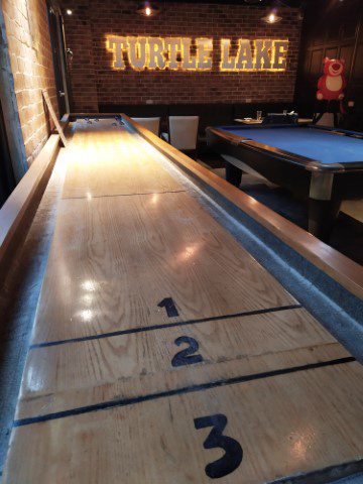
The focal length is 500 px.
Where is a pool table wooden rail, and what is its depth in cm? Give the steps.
Position in the image: (277, 151)
Endpoints: (207, 129), (354, 167)
Size in the image = √((354 − 207)² + (167 − 129)²) = 152 px
Physical size ≈ 112.2 cm
Depth = focal length × physical size ÷ size in the image = 500 × 112.2 ÷ 152 = 369.1 cm
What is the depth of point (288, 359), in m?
1.944
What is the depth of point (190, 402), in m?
1.869
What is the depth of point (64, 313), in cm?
204.8
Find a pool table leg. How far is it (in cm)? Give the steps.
Position in the image: (322, 205)
Endpoints: (322, 172), (323, 240)
Size in the image = √((323 − 322)² + (240 − 172)²) = 68 px
Physical size ≈ 47.4 cm
Depth = focal length × physical size ÷ size in the image = 500 × 47.4 ÷ 68 = 348.5 cm
